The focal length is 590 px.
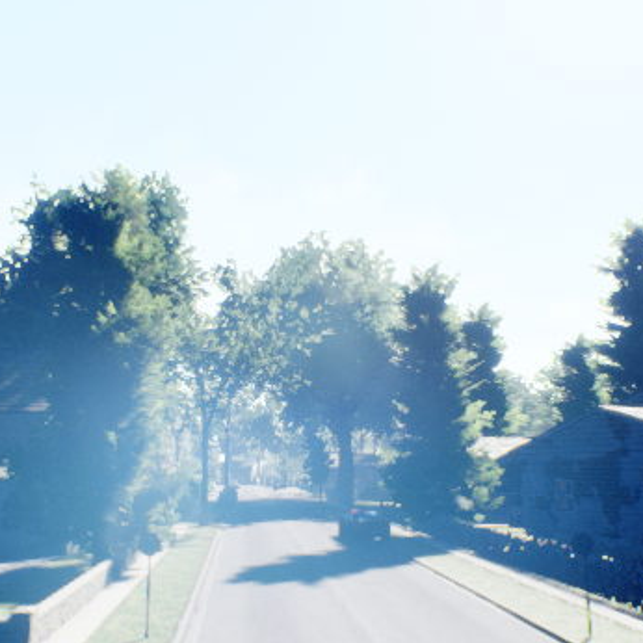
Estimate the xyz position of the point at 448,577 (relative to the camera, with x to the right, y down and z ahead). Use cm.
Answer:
(448, 922, 2100)

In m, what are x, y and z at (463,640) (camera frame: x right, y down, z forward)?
(3.24, 7.41, 13.46)

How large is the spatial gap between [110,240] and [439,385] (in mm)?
19724

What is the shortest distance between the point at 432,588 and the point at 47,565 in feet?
48.9

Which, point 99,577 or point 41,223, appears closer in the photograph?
point 99,577

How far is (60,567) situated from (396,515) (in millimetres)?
25704

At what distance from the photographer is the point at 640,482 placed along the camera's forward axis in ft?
82.7

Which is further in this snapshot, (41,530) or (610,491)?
(610,491)

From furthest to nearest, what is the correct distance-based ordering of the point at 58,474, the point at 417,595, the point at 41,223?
the point at 41,223, the point at 58,474, the point at 417,595

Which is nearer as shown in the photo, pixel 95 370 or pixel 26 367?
pixel 95 370

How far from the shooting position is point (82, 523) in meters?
20.0

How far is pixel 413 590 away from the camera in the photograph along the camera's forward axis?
1905 cm

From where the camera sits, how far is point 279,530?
3665 centimetres

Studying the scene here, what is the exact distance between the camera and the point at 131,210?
24.2 m

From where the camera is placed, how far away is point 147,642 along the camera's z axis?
12.2 meters

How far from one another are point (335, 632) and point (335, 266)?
56009mm

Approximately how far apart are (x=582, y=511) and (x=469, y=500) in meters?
6.06

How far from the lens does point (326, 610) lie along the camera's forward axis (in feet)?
52.3

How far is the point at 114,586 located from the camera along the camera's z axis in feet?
59.1

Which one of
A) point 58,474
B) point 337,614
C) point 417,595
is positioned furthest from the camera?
point 58,474

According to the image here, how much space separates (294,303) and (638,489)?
866 inches

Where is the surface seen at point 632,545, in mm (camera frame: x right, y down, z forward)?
(12769, 9406, 25162)

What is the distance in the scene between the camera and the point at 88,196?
24.7m
